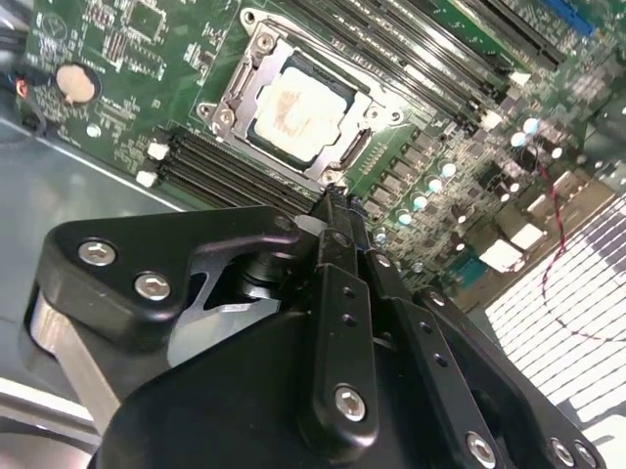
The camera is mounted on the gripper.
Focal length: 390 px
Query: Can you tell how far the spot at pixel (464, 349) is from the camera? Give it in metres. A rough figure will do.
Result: 0.10
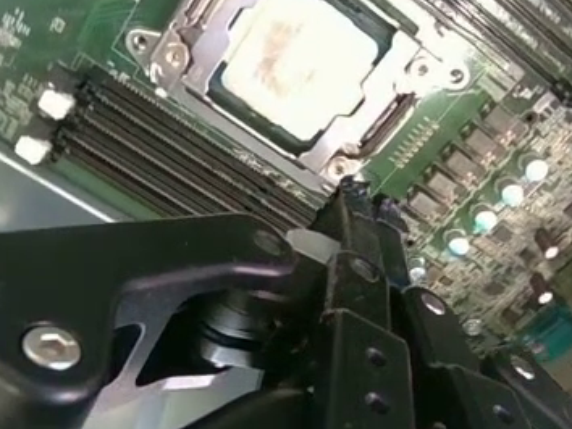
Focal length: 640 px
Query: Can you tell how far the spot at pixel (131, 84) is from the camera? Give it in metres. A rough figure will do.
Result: 0.23
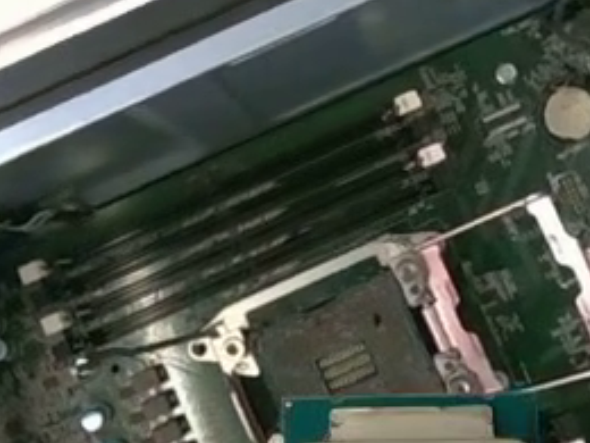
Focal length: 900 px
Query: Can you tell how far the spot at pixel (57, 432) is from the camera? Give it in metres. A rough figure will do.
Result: 0.34
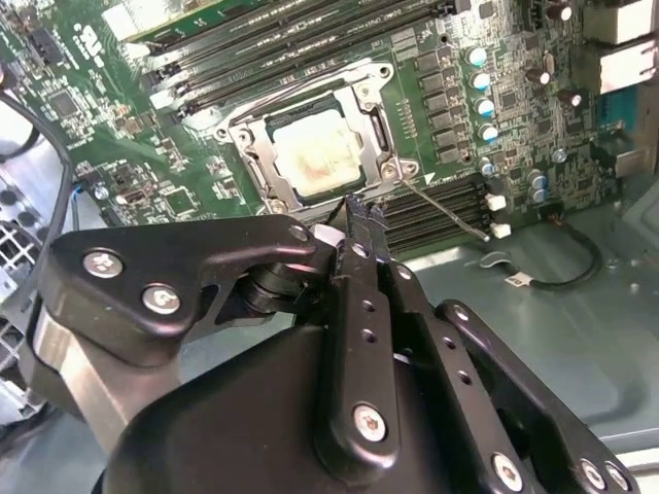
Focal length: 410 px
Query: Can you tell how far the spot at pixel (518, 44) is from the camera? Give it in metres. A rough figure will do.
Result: 0.20
